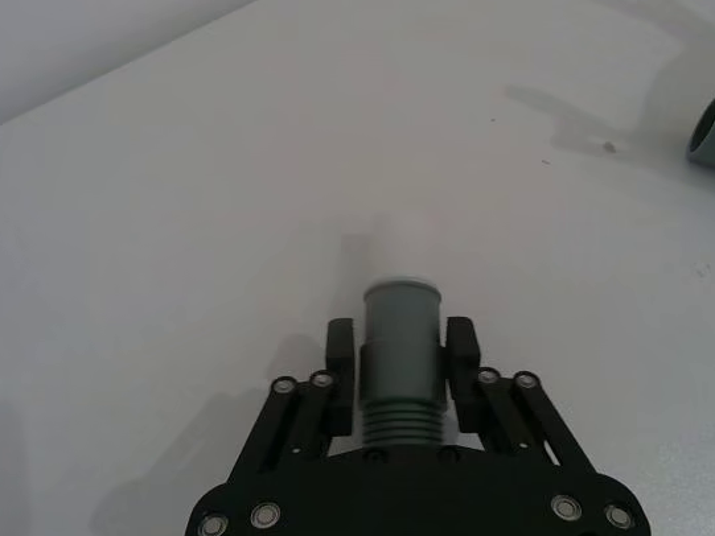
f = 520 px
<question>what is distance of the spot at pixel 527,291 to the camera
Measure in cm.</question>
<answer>around 19.0 centimeters</answer>
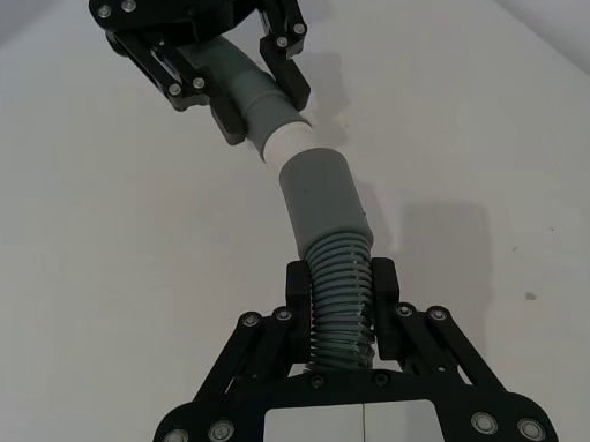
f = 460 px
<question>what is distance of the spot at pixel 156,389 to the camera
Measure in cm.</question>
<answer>around 25.6 centimeters</answer>
